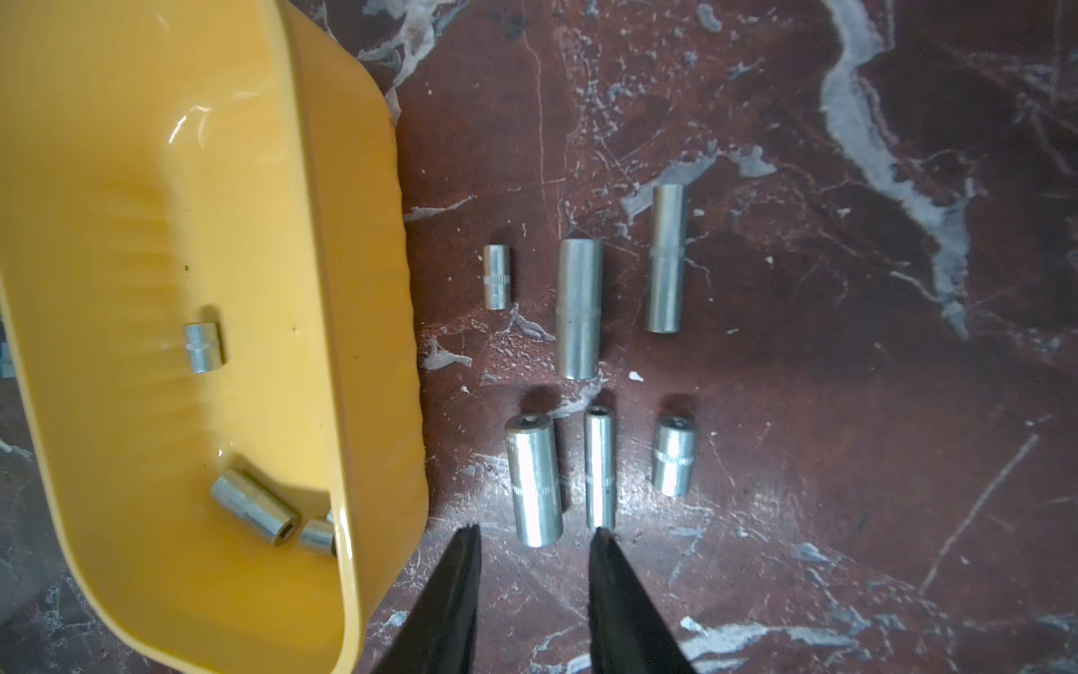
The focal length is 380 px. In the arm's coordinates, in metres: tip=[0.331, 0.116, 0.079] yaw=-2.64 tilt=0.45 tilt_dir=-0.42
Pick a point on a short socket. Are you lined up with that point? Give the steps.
Short socket: at (675, 433)
Spot straight below the gripper: (578, 441)
Error right in the image ≈ 0.037 m
Error up in the image ≈ 0.012 m
Image right, in the arm's axes = (cos(yaw), sin(yaw)) = (cos(-2.64), sin(-2.64)) = (-0.877, -0.481)
Image up, in the arm's axes = (-sin(yaw), cos(yaw)) = (0.481, -0.877)
Move = error right × image right + error up × image up = 0.037 × (-0.877, -0.481) + 0.012 × (0.481, -0.877) = (-0.027, -0.028) m
Target = tip + move = (0.331, 0.116) + (-0.027, -0.028) = (0.304, 0.088) m
Length of the move = √((-0.027)² + (-0.028)²) = 0.039 m
Lined up (within 0.02 m)? 0.039 ≥ 0.02, so no
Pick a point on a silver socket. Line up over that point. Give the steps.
Silver socket: at (529, 429)
Spot straight below the gripper: (578, 441)
Error right in the image ≈ -0.017 m
Error up in the image ≈ 0.009 m
Image right, in the arm's axes = (cos(yaw), sin(yaw)) = (cos(-2.64), sin(-2.64)) = (-0.877, -0.481)
Image up, in the arm's axes = (-sin(yaw), cos(yaw)) = (0.481, -0.877)
Move = error right × image right + error up × image up = -0.017 × (-0.877, -0.481) + 0.009 × (0.481, -0.877) = (0.019, 0.000) m
Target = tip + move = (0.331, 0.116) + (0.019, 0.000) = (0.350, 0.116) m
Length of the move = √(0.019² + 0.000²) = 0.019 m
Already lined up (within 0.02 m)? 0.019 < 0.02, so yes
